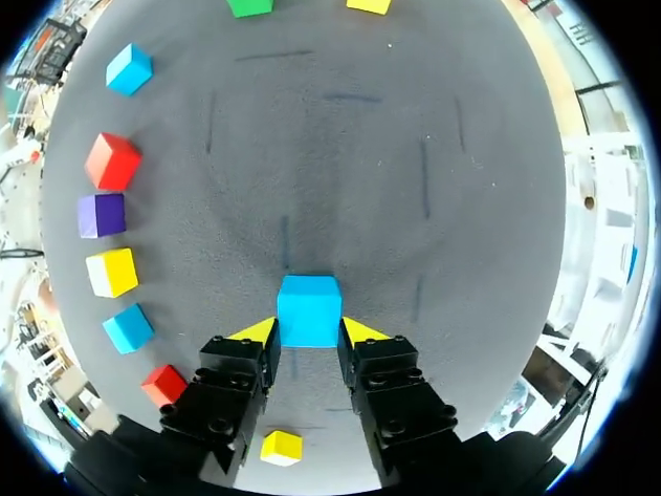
Please estimate how far the spot at column 180, row 135 lies from the light blue cube @ column 308, row 308. (in cm) Number only.
Answer: 13.1
What is the depth value of the spot at column 160, row 218? (in cm) Number only.
Answer: 11.4
What's the z-distance of the light blue cube @ column 308, row 308 from the camera? (in cm) Number only.
Answer: 9.7
Depth estimate for the spot at column 338, row 175, please. (in cm) Number only.
Answer: 11.7
Depth estimate for the spot at column 426, row 274, please. (in cm) Number only.
Answer: 13.2
